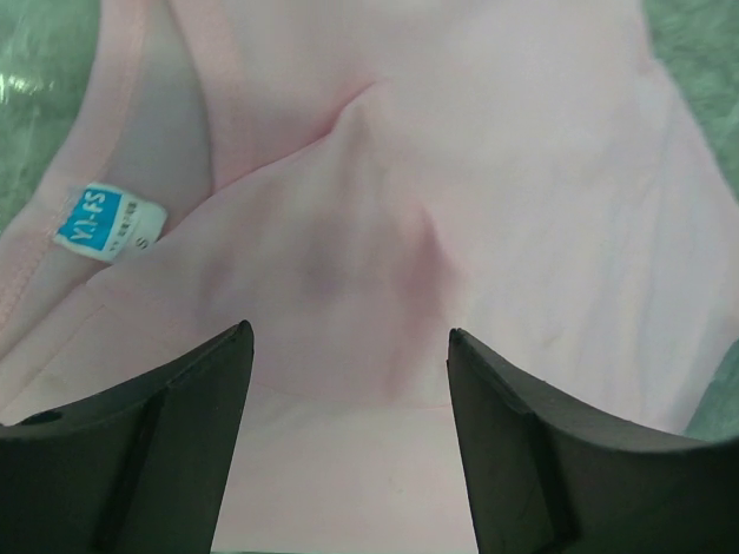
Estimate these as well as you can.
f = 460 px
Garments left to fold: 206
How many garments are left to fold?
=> 206 garments
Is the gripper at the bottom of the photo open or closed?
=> The gripper is open.
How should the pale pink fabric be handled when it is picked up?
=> Pinch a fold and lift gently.
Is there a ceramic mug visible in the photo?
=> No, there is not.
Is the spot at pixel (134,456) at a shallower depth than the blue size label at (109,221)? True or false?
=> true
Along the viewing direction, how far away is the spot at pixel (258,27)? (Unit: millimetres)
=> It's roughly 161 millimetres from the lens.
